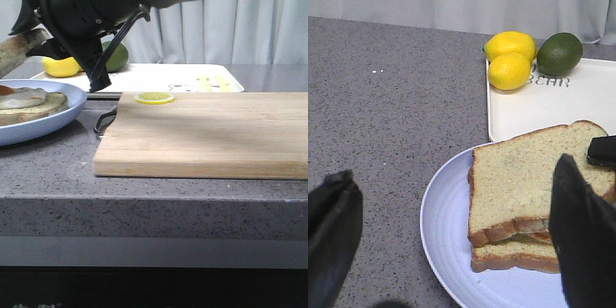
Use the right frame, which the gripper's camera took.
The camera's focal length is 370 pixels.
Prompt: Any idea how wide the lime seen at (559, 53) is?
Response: 0.072 m

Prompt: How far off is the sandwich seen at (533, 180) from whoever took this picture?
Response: 0.352 m

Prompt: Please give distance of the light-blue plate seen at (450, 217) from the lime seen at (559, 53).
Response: 0.347 m

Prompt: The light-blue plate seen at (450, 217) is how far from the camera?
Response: 0.381 m

